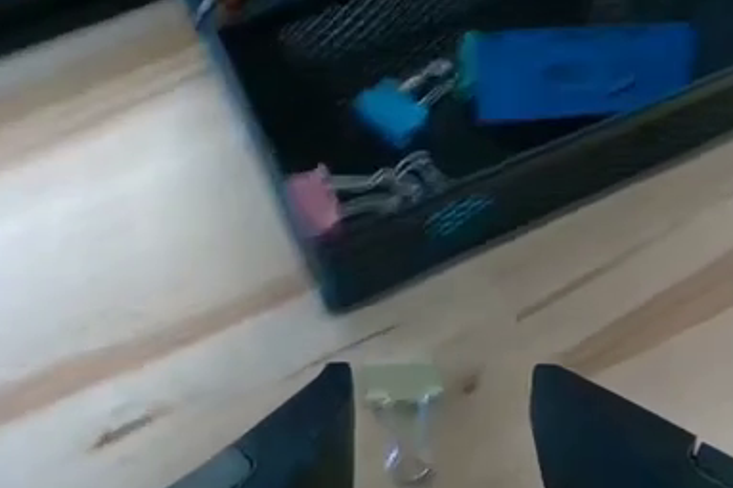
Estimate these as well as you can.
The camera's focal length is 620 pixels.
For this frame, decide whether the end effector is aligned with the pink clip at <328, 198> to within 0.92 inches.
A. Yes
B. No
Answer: B
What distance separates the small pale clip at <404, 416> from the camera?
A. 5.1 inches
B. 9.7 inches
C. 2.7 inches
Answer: A
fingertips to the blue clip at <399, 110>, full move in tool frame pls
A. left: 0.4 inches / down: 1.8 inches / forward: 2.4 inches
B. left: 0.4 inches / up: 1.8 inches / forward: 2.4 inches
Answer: B
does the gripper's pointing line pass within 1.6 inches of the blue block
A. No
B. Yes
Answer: A
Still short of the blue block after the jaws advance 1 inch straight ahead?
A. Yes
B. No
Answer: A
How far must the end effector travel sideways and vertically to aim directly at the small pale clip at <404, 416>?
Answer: Left: 0.3 inches / down: 0.6 inches
